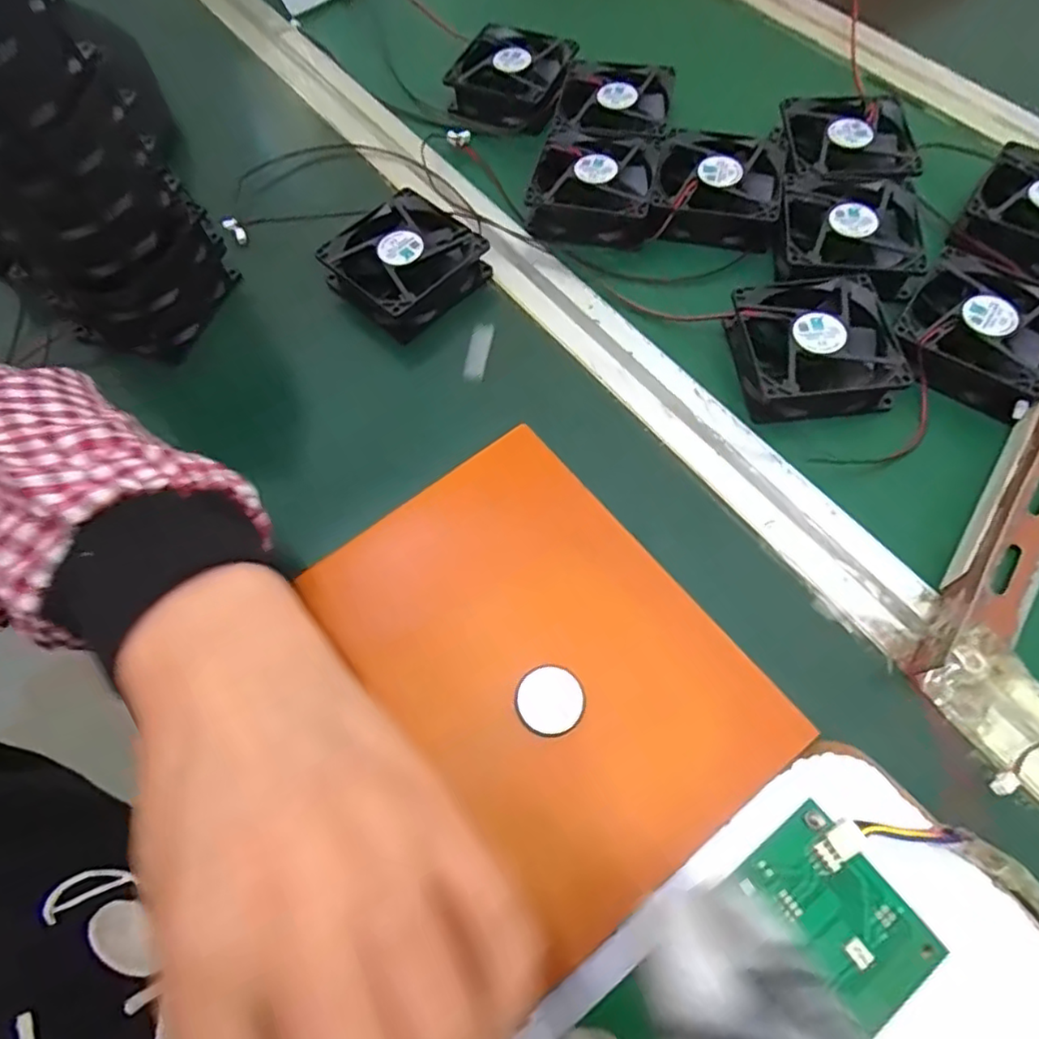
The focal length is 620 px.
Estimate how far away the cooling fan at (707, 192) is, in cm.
41.8
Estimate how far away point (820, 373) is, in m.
0.343
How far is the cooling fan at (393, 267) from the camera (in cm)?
39.7
